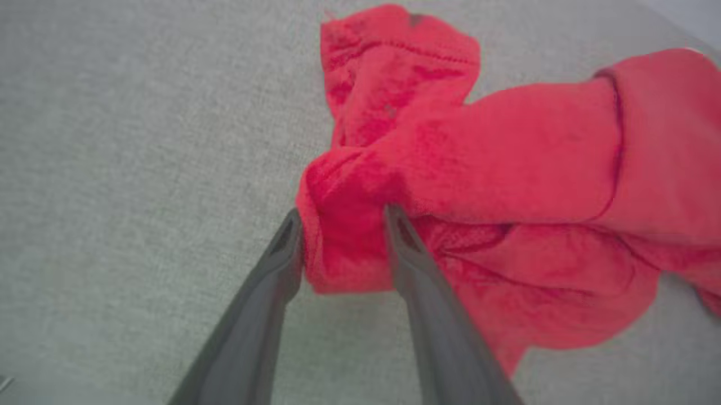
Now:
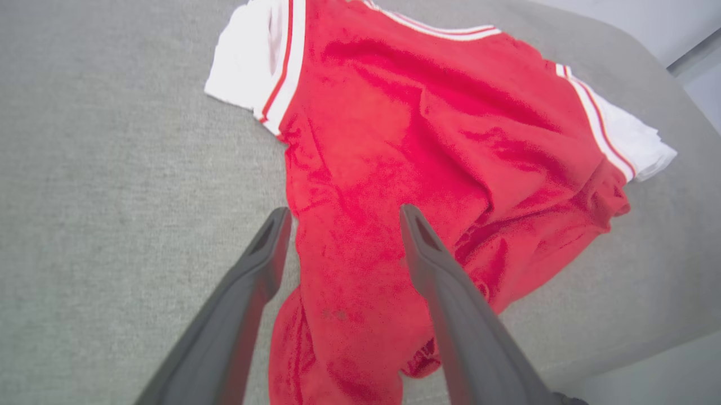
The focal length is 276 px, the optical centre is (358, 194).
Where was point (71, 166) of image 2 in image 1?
[284, 82]
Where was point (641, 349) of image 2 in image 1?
out of view
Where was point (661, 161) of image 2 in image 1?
out of view
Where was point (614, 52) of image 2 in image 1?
out of view
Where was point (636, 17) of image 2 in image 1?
out of view
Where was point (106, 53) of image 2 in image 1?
out of view
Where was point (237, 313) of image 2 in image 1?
on the gripper
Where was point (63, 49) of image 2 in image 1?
out of view
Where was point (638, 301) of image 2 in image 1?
out of view
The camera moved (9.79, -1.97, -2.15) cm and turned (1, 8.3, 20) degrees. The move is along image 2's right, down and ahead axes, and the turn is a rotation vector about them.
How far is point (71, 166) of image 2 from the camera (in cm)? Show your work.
Same point in image 1: (284, 82)
Lens distortion: too large to triangulate
Depth ≈ 16.1 cm
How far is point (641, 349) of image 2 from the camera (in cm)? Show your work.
Same point in image 1: out of view, so can't triangulate
Depth ≈ 21.2 cm
